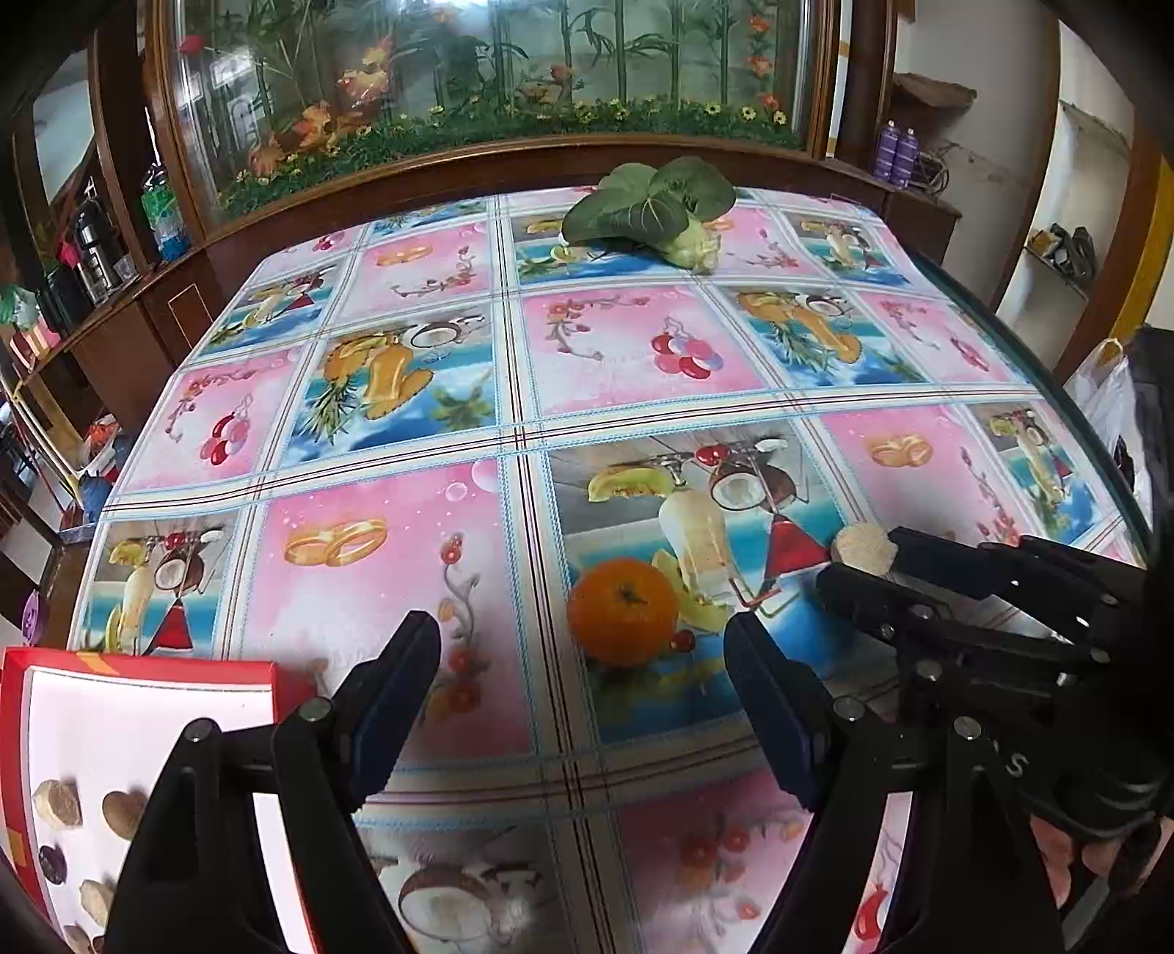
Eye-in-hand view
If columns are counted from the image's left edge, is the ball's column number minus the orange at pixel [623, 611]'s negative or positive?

Positive.

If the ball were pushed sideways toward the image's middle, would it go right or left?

Left.

